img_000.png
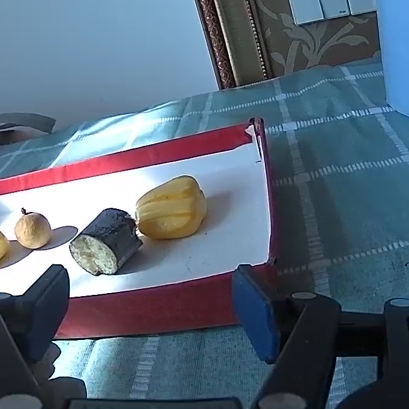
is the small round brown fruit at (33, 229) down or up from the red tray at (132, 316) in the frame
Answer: Up.
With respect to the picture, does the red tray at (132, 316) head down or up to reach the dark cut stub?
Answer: Up.
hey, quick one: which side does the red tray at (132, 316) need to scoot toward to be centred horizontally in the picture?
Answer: Right.
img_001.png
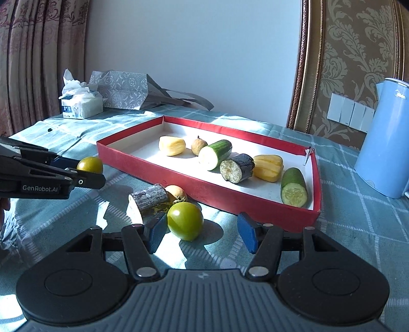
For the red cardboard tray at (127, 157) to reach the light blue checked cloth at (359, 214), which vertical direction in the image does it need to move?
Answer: Down.
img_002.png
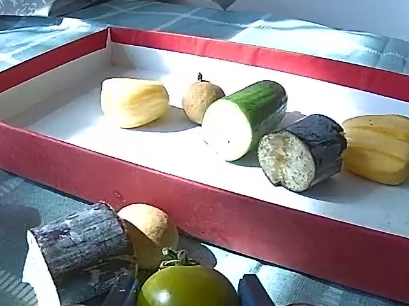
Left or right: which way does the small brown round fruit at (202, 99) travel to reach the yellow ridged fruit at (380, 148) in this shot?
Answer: Right.
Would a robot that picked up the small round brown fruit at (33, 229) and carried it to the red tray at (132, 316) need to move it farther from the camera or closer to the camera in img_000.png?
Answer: Closer.
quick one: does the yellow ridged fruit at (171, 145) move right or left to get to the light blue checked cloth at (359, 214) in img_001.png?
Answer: Right.
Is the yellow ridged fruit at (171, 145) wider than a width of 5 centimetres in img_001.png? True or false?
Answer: False.
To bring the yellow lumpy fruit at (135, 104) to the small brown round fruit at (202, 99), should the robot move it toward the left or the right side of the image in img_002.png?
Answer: Right.
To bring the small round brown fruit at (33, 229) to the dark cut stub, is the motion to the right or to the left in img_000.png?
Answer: Right.
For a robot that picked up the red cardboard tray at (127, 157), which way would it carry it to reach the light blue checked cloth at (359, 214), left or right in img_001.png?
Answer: Right.
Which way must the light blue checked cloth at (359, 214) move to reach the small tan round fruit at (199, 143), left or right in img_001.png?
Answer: Left.
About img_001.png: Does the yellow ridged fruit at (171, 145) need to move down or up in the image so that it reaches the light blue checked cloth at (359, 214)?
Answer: Down.
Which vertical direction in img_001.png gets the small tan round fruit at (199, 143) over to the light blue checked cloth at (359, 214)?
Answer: Down.
